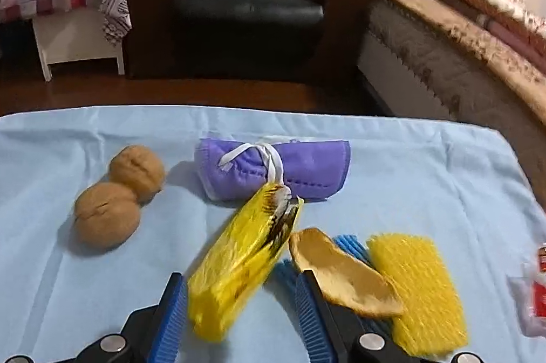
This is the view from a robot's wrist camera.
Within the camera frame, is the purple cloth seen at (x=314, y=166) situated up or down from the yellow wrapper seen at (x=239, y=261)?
up
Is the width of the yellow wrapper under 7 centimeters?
yes
